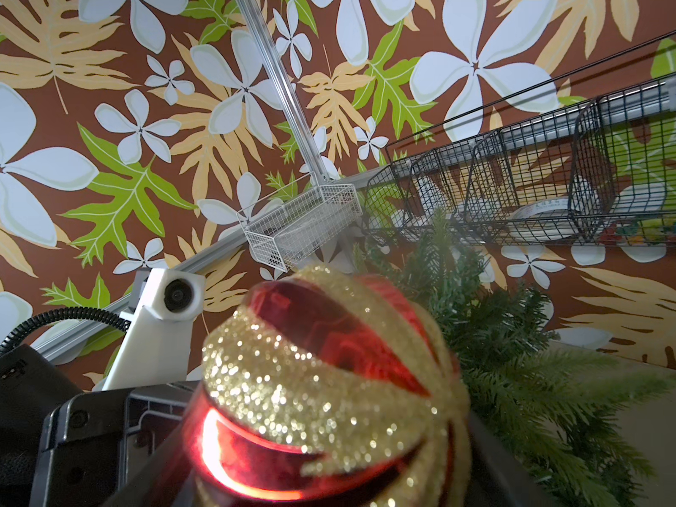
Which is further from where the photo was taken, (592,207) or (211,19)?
(211,19)

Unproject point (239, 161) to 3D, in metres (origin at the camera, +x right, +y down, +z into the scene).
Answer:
(-0.252, -0.218, 0.713)

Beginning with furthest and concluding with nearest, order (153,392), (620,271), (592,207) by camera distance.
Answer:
1. (620,271)
2. (592,207)
3. (153,392)

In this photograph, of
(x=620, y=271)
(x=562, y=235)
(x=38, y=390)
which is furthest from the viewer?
(x=620, y=271)

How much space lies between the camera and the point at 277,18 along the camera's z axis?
0.676 meters

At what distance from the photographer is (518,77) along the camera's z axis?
0.417 meters

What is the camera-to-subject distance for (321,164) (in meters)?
0.824

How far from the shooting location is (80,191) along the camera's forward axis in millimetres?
524

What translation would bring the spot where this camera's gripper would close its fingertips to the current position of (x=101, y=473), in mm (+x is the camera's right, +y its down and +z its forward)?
(-114, 52, 41)

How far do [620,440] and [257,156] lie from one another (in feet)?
2.523

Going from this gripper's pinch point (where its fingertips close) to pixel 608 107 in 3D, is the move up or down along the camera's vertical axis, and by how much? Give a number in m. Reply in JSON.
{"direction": "up", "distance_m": 0.211}

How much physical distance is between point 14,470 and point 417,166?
608 mm

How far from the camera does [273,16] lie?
0.685m

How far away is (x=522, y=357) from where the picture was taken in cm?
22.7

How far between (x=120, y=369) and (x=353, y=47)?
626 millimetres

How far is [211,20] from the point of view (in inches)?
26.16

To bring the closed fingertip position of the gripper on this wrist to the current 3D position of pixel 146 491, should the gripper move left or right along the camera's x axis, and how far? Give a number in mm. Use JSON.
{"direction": "left", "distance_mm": 36}

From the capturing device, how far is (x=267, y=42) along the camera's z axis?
2.379ft

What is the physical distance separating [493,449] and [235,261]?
2.330 feet

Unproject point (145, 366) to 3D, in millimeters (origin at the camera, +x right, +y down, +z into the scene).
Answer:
(-126, 68, 178)

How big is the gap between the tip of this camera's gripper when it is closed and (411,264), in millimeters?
209

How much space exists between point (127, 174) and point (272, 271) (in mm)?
385

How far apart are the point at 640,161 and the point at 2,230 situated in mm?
968

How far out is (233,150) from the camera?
0.701 meters

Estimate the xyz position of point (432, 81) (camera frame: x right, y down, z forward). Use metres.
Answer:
(0.162, -0.277, 0.500)

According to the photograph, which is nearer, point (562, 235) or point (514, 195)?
point (562, 235)

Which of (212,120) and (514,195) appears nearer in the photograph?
(514,195)
